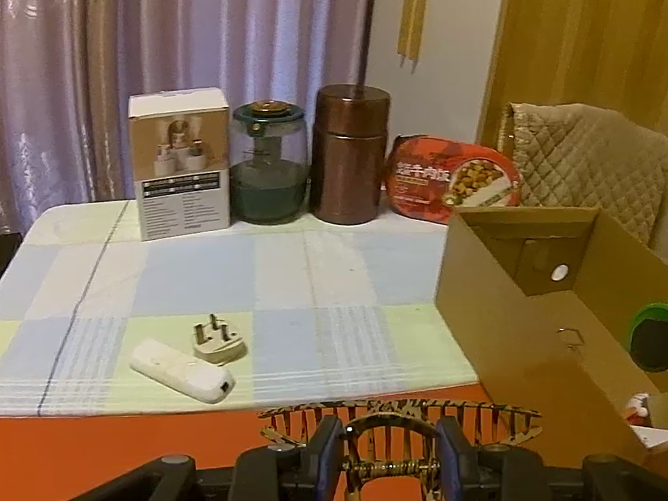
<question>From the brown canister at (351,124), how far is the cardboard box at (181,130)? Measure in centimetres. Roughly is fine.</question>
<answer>About 23 centimetres.</answer>
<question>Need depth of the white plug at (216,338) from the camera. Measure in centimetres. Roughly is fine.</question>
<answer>About 47 centimetres.</answer>
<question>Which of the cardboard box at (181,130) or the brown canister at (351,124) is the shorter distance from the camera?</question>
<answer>The cardboard box.</answer>
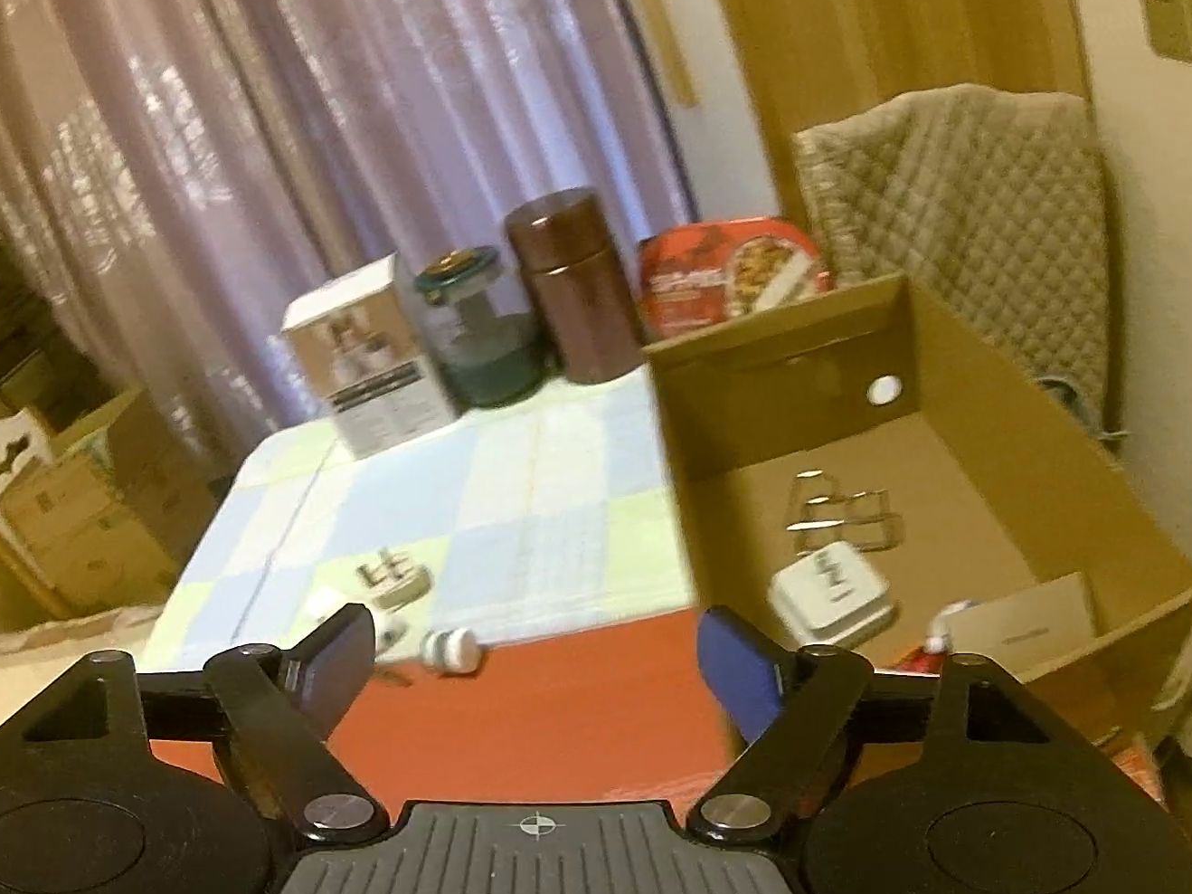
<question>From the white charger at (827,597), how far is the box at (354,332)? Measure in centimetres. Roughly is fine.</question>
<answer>About 55 centimetres.</answer>
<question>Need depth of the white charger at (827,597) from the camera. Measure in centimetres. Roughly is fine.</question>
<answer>About 37 centimetres.</answer>
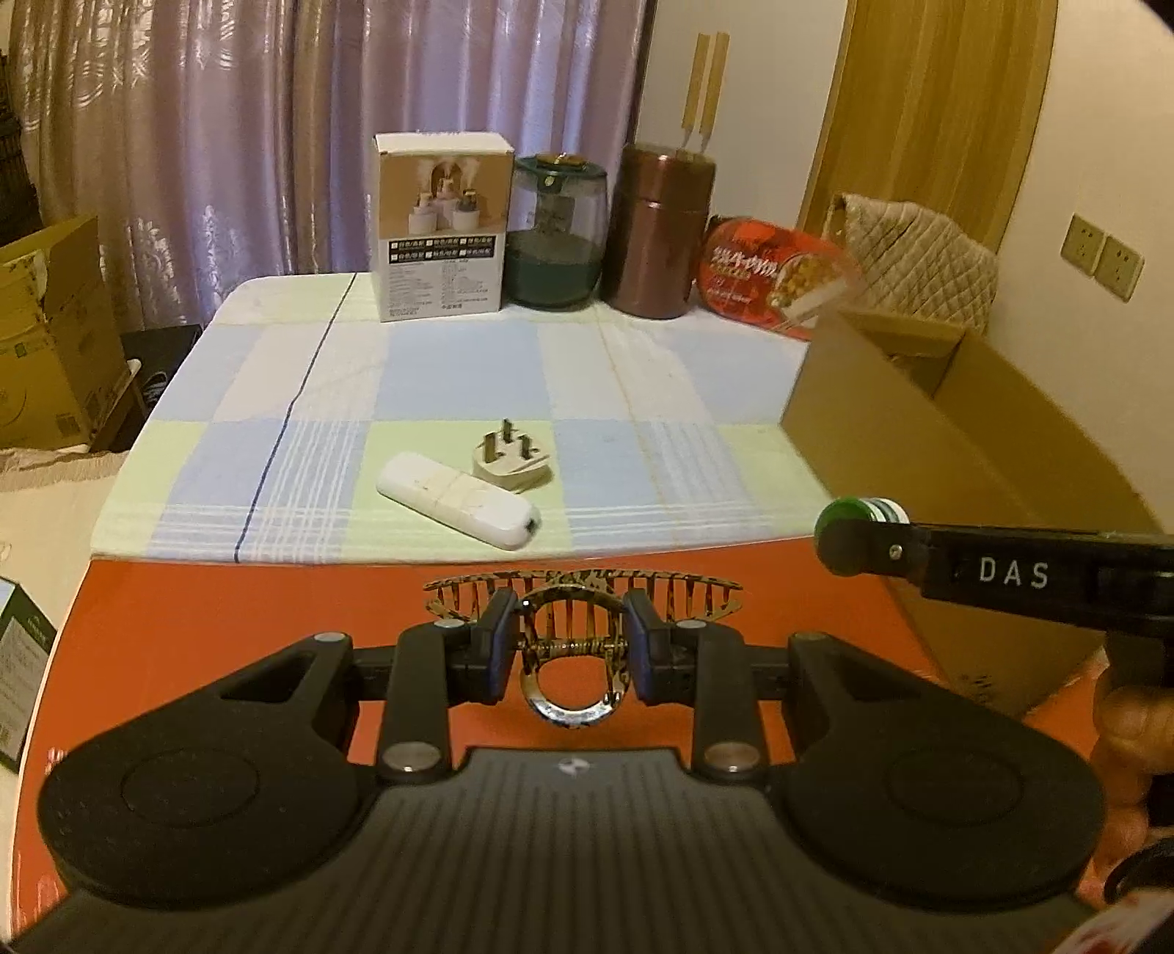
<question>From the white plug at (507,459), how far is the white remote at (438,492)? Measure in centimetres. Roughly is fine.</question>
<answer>About 6 centimetres.</answer>
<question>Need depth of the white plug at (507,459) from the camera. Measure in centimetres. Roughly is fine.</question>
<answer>About 38 centimetres.</answer>
